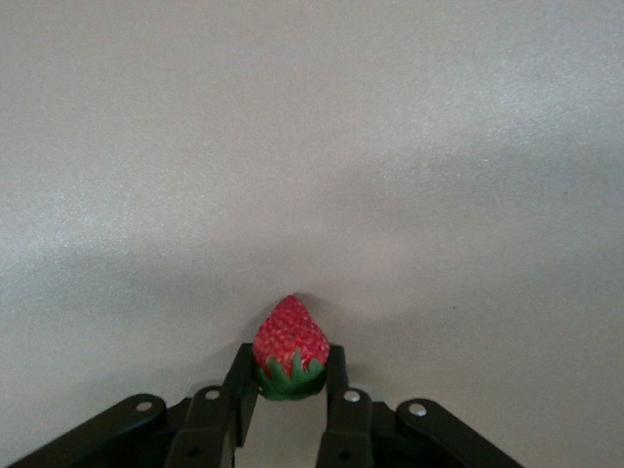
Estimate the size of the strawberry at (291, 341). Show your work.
Physical size ≈ 3.9 cm
Edge pixels: (291, 295), (291, 399)
Apparent size = 399 - 295 = 104 px
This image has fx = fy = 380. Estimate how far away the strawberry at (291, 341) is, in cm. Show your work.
Depth = focal length · physical size / apparent size = 380 · 3.9 / 104 = 14.2 cm
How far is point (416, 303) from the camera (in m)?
0.156
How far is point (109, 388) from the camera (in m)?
0.165
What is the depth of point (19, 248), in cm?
16.0
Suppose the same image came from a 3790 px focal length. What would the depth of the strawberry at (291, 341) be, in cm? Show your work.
Depth = focal length · physical size / apparent size = 3790 · 3.9 / 104 = 142.1 cm
